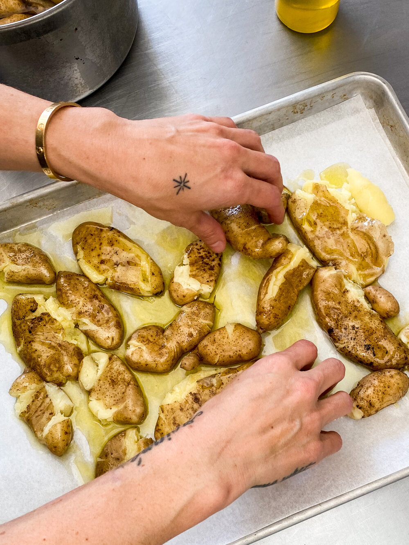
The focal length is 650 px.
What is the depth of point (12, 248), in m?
0.56
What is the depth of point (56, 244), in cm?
57.8
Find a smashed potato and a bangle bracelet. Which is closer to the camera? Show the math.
Smashed potato: pixel (340, 232), depth: about 55.6 cm
Bangle bracelet: pixel (42, 139), depth: about 47.3 cm
Comparison: 47.3 < 55.6
Answer: bangle bracelet
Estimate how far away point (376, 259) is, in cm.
54.9
